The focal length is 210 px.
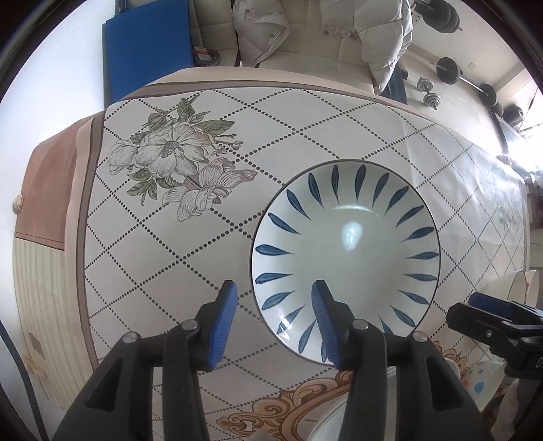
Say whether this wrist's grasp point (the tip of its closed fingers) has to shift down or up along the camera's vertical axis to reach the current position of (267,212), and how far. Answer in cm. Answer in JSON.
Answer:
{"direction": "up", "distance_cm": 5.0}

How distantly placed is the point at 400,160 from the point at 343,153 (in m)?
0.074

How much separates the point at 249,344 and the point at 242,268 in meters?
0.078

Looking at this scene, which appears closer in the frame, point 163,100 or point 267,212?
point 267,212

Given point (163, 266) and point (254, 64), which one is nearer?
point (163, 266)

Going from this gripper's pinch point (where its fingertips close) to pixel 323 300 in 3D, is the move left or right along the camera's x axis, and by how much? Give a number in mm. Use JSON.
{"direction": "right", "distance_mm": 26}

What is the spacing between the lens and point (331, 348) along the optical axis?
0.076 metres

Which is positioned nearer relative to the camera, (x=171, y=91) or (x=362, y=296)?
(x=362, y=296)

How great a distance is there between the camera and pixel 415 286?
6.70 inches

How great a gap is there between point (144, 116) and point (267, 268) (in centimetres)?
24.9

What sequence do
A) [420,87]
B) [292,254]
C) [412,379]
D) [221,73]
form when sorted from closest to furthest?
[412,379] → [292,254] → [221,73] → [420,87]

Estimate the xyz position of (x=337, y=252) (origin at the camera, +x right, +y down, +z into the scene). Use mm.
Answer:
(62, 22, 192)

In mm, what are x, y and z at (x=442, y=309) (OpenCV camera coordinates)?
(216, 102, 186)

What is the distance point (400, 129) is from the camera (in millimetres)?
205

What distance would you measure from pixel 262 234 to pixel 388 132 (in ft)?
0.645

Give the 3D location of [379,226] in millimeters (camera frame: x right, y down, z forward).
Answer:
(110, -4, 194)

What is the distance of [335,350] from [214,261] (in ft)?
0.479

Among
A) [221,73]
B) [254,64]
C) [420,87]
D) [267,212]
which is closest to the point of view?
[267,212]

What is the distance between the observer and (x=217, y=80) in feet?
0.691

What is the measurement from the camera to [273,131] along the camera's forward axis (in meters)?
0.204

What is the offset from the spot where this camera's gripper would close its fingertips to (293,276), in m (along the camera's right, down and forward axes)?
(0.019, 0.008, 0.058)

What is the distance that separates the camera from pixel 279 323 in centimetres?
16.6

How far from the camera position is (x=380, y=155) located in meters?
0.202

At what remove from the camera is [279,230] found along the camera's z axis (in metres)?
0.180

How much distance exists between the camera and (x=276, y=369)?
18.1cm

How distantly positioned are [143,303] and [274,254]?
0.156 metres

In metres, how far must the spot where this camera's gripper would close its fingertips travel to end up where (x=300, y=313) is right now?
0.066
